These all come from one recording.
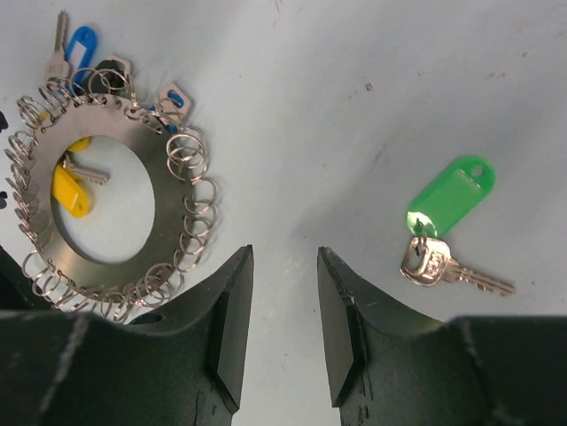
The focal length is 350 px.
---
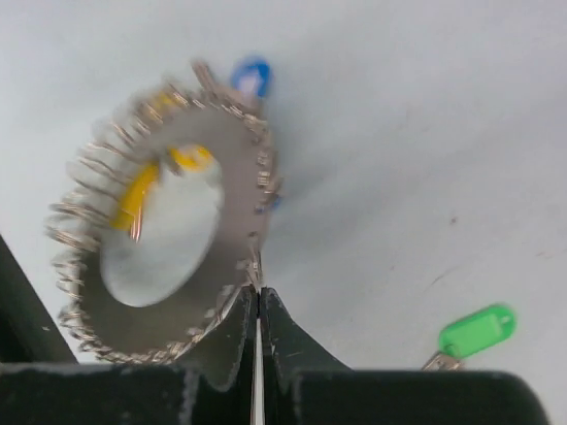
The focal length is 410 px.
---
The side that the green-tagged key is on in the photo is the right.
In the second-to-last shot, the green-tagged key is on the right.
